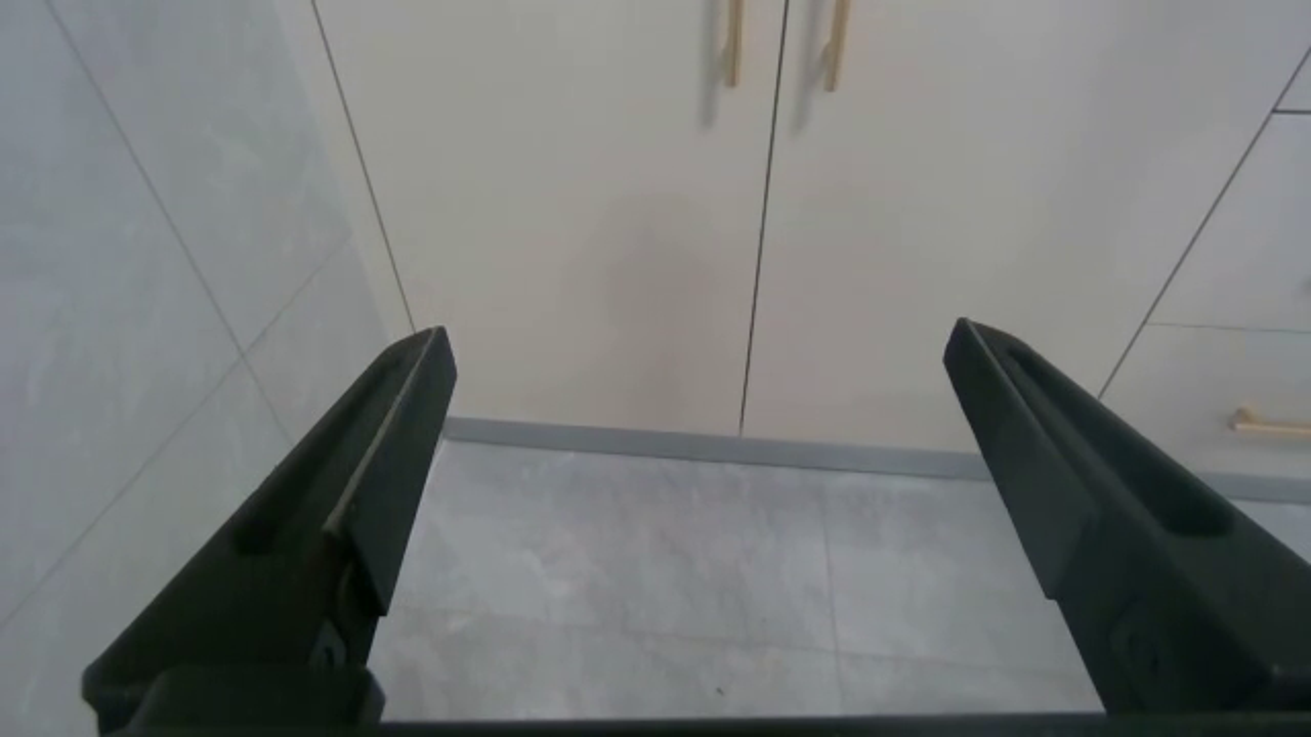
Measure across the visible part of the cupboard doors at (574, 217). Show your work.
Actual size ≈ 40.1 cm
Endpoints: (386, 217), (760, 217)
Apparent size = 760 − 386 = 374 px
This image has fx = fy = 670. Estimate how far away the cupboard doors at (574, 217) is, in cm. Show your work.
Distance = focal length × actual size / apparent size = 670 × 40.1 / 374 = 71.8 cm
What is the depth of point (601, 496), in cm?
97.6
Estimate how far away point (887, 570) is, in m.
0.895
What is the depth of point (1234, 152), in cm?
60.0
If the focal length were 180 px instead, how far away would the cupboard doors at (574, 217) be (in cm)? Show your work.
Distance = focal length × actual size / apparent size = 180 × 40.1 / 374 = 19.3 cm
